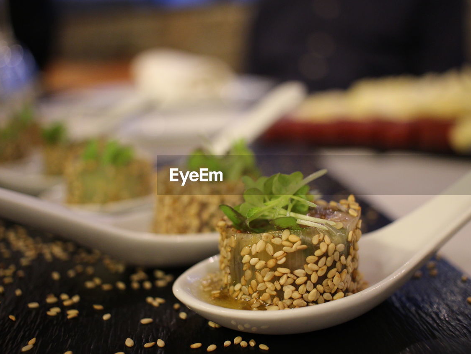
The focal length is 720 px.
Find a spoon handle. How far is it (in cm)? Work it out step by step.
Position in the image: (260, 116)
Edge pixels: (212, 151), (304, 85)
Span in the image = sqrt((304 - 212)^2 + (151 - 85)^2) = 113 px
Physical span ≈ 5.0 cm
Distance from the camera = focal length * physical span / span in the image = 720 * 5.0 / 113 = 31.9 cm
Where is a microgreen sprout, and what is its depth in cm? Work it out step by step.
Position in the image: (276, 204)
Edge pixels: (222, 211), (314, 198)
Span in the image = sqrt((314 - 222)^2 + (211 - 198)^2) = 93 px
Physical span ≈ 2.5 cm
Distance from the camera = focal length * physical span / span in the image = 720 * 2.5 / 93 = 19.4 cm
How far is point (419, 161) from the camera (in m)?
0.364
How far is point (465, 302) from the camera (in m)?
0.203
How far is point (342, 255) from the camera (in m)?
0.195
